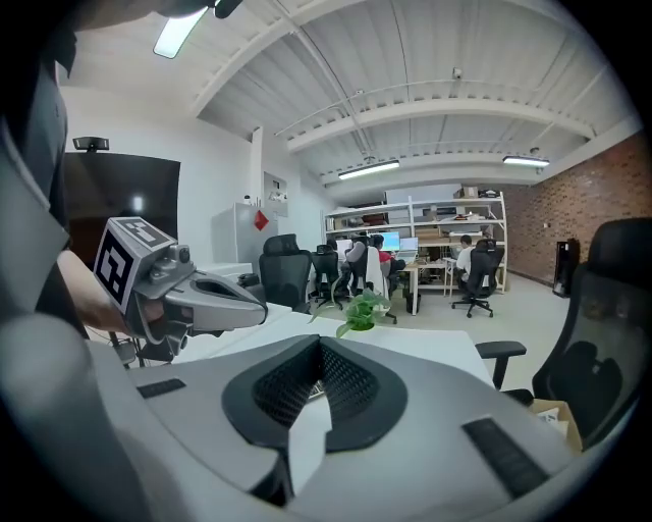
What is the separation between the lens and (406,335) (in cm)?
48.4

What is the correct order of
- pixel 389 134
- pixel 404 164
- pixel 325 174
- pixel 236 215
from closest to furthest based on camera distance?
pixel 236 215
pixel 389 134
pixel 404 164
pixel 325 174

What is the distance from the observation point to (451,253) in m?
2.255

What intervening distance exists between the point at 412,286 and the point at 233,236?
2886 millimetres

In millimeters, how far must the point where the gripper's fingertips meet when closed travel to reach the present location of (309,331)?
544

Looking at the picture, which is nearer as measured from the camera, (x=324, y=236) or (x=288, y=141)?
(x=288, y=141)

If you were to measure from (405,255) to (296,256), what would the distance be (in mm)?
1864

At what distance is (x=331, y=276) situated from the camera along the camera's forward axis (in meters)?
2.429

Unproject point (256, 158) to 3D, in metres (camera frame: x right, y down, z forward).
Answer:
(-0.908, -1.369, 1.794)

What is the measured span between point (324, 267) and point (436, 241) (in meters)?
2.139

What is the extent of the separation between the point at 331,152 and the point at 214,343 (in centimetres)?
319.4

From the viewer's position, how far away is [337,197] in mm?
4021

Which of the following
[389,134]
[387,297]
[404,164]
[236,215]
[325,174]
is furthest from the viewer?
[325,174]

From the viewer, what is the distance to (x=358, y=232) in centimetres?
351.0

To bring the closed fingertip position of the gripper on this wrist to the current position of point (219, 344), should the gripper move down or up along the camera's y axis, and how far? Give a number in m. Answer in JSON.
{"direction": "down", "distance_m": 0.272}

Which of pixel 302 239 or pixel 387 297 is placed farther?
pixel 302 239

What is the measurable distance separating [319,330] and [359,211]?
3033 millimetres

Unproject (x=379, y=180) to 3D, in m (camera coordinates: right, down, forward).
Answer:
(1.338, -1.831, 3.287)

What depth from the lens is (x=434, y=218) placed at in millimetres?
2598

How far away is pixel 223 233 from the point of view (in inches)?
51.02

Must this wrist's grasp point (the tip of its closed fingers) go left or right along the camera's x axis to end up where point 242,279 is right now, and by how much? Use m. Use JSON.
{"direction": "left", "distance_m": 0.348}

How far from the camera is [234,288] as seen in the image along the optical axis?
0.187 m

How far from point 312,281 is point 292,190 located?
1746 millimetres

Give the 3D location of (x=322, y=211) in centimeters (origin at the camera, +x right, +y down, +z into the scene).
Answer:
(-0.6, -109.0, 347.5)

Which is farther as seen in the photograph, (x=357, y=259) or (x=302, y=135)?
(x=302, y=135)

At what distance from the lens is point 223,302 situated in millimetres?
133

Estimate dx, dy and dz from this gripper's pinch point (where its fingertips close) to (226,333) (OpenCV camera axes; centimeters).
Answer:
(-39.7, 26.4, 44.3)
